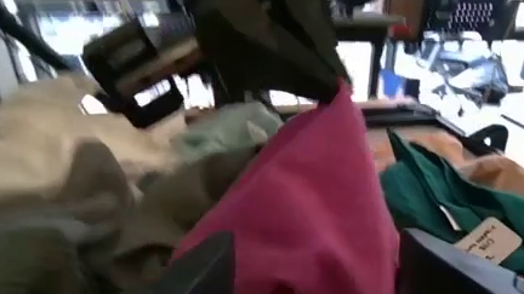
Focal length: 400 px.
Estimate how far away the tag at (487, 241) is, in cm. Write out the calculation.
Actual size ≈ 3.1 cm
Endpoints: (476, 228), (503, 260)
Size in pixels = sqrt((503 - 476)^2 + (260 - 228)^2) = 42 px
Depth = focal length * actual size / size in pixels = 400 * 3.1 / 42 = 29.5 cm
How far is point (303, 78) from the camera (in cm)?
15.6
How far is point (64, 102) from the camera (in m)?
0.567
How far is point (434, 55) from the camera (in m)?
3.619
